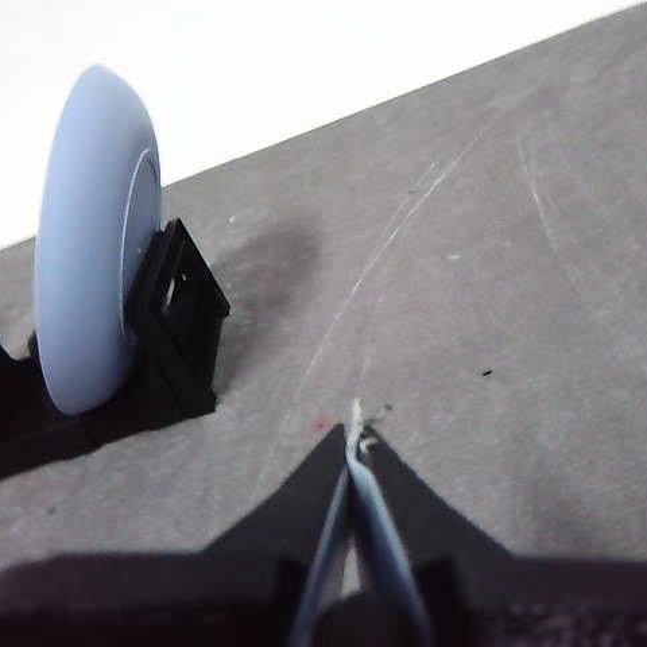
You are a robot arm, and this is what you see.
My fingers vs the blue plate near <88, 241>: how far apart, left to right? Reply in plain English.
To be in line with the blue plate near <88, 241>, the fingertips should slide 120 millimeters to the left.
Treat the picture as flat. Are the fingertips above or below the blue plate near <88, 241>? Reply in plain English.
The fingertips appear below the blue plate near <88, 241> in the picture.
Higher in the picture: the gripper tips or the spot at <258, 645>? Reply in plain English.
The gripper tips are higher in the picture.
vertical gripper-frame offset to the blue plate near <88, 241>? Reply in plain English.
According to the wrist camera, the blue plate near <88, 241> sits relative to the claw's center line at 6 millimeters up.
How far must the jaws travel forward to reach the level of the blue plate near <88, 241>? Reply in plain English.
Along where the gripper points, the separation between its tips and the blue plate near <88, 241> is 155 millimeters.
